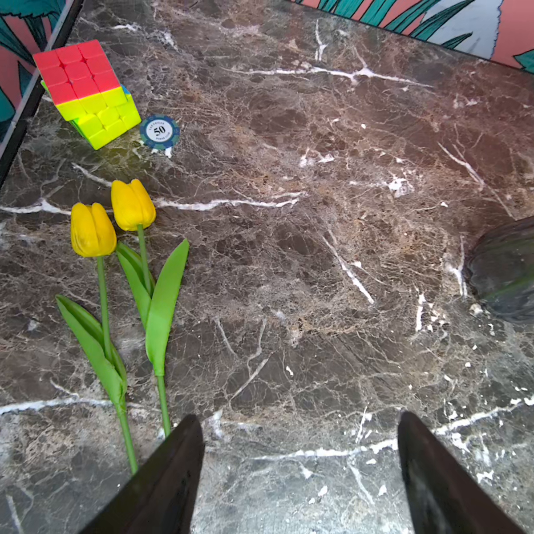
Between the poker chip and the big green leaf at (84, 325), the lens is nearest to the big green leaf.
The camera's distance to the colour cube comes out to 10.5 in.
The width across the colour cube works out to 2.2 in.
The estimated width of the poker chip is 1.6 in.
